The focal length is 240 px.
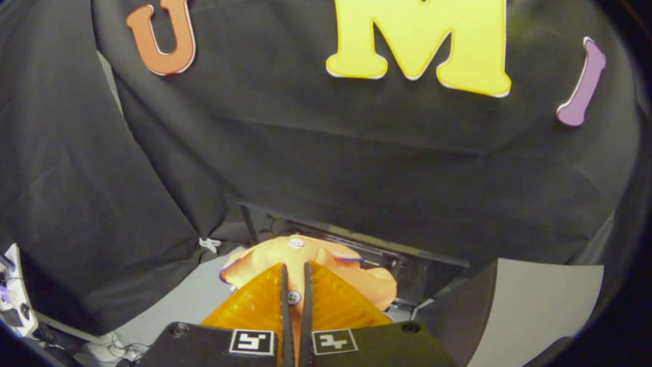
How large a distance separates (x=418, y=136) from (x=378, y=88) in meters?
0.15

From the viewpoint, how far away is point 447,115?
0.44m

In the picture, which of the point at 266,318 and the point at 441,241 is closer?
the point at 266,318

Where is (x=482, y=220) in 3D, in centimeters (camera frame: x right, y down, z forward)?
(47.9, 13.6, 61.5)

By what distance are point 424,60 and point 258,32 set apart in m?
0.35

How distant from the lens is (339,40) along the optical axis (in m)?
0.38

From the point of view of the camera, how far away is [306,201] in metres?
0.81

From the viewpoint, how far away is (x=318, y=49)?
1.354 ft

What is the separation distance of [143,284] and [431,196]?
1.53 m

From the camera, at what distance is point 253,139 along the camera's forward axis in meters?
0.66

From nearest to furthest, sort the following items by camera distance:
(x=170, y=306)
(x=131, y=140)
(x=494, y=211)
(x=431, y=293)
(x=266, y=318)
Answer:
(x=266, y=318), (x=431, y=293), (x=494, y=211), (x=131, y=140), (x=170, y=306)

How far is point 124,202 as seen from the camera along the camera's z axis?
2.595 feet

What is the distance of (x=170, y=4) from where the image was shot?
0.35 metres

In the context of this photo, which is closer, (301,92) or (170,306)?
(301,92)

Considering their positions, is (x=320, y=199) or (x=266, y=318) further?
(x=320, y=199)

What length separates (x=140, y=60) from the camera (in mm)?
513

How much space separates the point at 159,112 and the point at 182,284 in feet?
3.68

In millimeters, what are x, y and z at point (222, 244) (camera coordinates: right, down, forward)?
(-606, 428, 1311)

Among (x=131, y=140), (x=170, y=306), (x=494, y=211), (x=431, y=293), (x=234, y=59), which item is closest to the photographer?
(x=431, y=293)

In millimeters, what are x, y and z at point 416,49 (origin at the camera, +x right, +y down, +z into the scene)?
(176, -274, 353)

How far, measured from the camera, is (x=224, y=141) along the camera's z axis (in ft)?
2.31

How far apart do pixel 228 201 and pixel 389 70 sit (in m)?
0.94

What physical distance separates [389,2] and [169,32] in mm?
576
